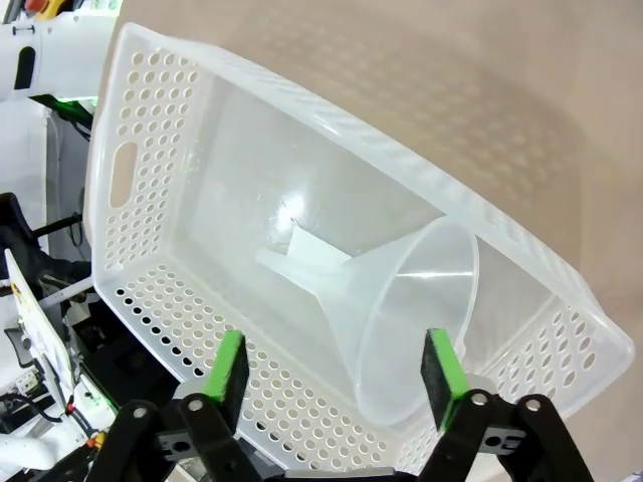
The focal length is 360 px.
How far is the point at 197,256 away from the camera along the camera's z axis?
0.966 feet

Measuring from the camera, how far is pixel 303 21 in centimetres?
18.4

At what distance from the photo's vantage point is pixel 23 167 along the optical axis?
74.27 inches

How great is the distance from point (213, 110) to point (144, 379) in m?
1.23

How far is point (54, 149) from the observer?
6.499 ft

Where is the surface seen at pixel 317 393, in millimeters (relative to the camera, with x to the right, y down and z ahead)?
(-5, 115, 272)

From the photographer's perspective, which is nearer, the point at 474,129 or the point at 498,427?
the point at 498,427

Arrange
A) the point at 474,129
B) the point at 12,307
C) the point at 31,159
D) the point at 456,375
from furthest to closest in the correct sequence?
the point at 12,307 → the point at 31,159 → the point at 474,129 → the point at 456,375

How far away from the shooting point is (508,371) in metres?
0.18

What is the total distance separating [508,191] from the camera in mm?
166

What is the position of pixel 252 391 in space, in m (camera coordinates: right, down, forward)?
(-0.053, 0.107, 0.252)

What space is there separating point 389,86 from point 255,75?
0.07 metres

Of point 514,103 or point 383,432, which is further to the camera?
point 383,432

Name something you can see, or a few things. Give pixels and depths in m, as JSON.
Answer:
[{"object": "funnel", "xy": [403, 310], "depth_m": 0.219}]

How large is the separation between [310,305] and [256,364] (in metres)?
0.07

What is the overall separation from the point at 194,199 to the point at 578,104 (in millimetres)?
267

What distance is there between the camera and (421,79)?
168mm

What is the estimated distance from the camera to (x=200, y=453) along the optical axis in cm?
7.5
